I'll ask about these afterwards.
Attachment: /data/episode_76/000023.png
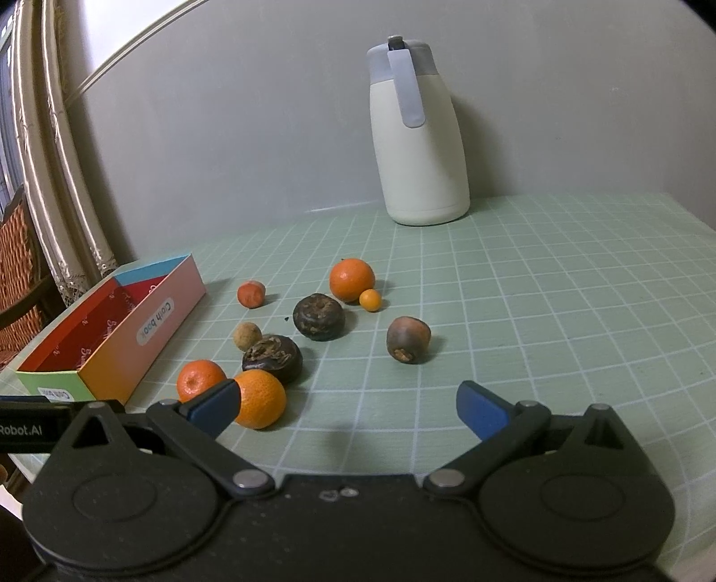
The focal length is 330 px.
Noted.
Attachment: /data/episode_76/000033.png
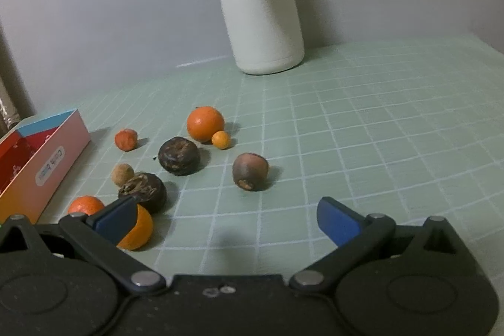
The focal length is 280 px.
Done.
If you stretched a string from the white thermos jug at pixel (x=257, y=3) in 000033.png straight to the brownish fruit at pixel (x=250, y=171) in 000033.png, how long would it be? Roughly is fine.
I get 30 cm.
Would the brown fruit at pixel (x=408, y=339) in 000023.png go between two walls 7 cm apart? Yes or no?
yes
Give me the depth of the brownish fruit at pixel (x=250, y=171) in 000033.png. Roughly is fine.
The brownish fruit at pixel (x=250, y=171) in 000033.png sits about 22 cm away.
